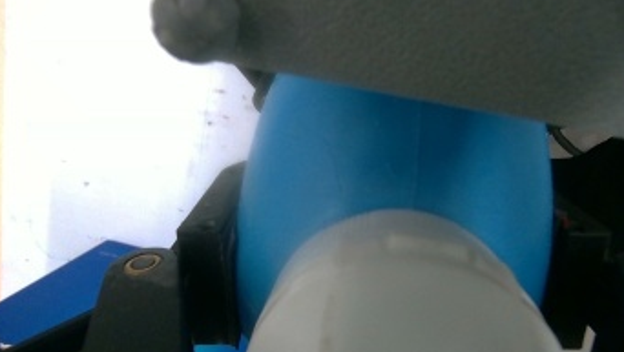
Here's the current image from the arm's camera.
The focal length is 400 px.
[request] How far is it from the white cap at pixel <400, 307> over to pixel <119, 281>?
[reply] ~47 mm
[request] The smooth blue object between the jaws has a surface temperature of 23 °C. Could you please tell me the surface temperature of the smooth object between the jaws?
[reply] 23 °C
[request] Can you tell how far pixel <119, 281> is from the camera?
[reply] ~68 mm
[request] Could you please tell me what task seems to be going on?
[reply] The gripper seems to be grasping a rounded object in order to handle or move it.
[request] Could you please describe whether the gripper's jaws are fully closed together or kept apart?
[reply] The jaws are kept apart, with an object between them.
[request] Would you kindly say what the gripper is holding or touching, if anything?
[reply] It appears to be holding a smooth blue object with a whitish rounded part at one end.
[request] Depth to the white cap at pixel <400, 307>, please.
[reply] ~50 mm
